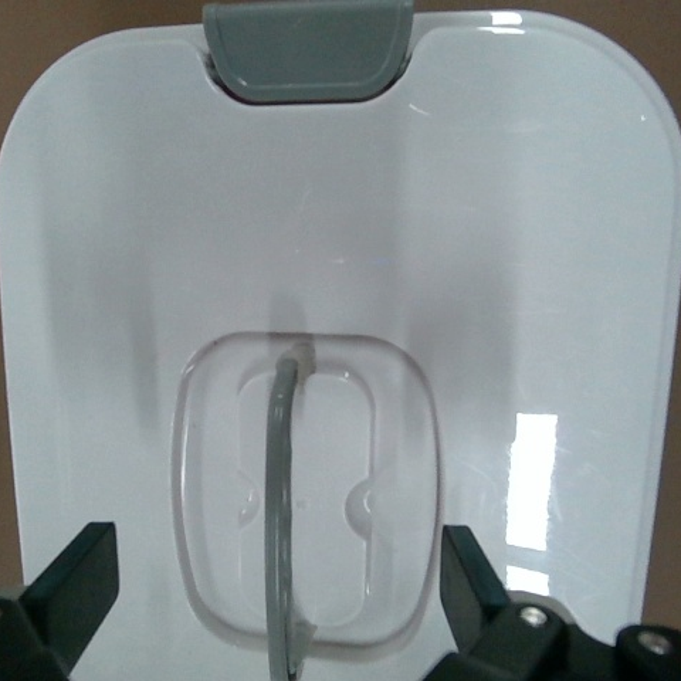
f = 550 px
Follow the gripper's pointing line: does it get within 0.03 metres of the handle near [281, 498]? True or false?
True
Along the direction of approach, how far does the handle near [281, 498] lie ahead of the tips (metres)?
0.009 metres
